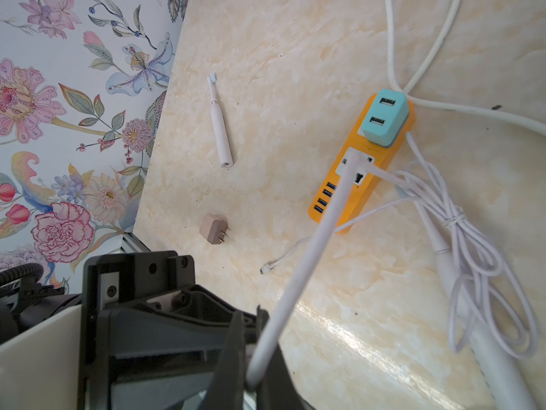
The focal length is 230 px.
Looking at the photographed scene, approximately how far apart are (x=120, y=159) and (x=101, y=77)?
20.0 cm

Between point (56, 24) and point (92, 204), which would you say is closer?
point (56, 24)

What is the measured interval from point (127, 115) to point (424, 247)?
72.1 centimetres

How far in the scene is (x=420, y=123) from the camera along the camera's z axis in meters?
0.276

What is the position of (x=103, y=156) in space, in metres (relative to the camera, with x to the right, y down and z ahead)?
(-0.468, -0.125, 0.579)

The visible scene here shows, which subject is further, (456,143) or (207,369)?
(456,143)

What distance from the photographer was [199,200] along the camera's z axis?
0.483m

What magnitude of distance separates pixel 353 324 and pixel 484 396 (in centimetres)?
11.3

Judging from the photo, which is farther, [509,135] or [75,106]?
[75,106]

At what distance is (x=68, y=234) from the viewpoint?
22.02 inches

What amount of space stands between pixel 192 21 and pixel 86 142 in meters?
0.408

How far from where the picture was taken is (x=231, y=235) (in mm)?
420

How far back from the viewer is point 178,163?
0.542 meters

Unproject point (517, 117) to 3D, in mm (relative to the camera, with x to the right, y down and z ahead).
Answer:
(220, -74, 230)

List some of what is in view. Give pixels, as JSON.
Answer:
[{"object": "cable", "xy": [316, 245]}]

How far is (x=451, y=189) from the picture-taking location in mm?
256

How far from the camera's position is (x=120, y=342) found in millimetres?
101

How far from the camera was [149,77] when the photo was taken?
62.3 centimetres
